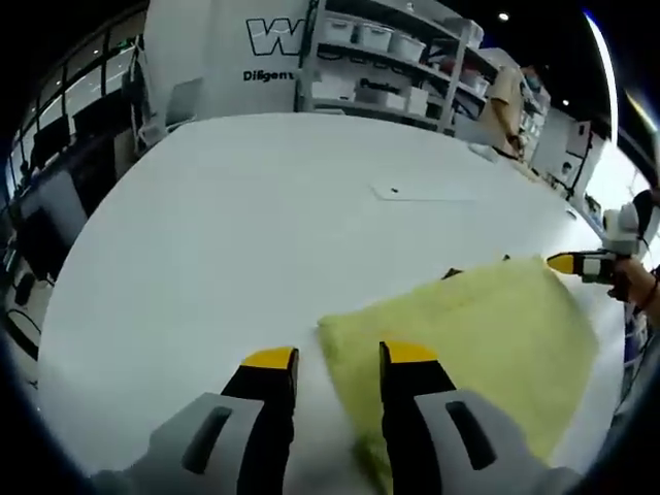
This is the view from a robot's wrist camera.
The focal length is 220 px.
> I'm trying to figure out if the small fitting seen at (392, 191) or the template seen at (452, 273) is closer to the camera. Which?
The template.
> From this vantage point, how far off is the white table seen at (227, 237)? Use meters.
Approx. 0.189 m.
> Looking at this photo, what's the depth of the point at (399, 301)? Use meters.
Approx. 0.159 m.
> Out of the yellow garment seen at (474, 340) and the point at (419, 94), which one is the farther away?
The point at (419, 94).
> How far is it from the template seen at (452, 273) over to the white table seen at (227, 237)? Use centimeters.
Approx. 21.4 cm.
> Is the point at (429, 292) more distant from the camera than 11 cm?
Yes.
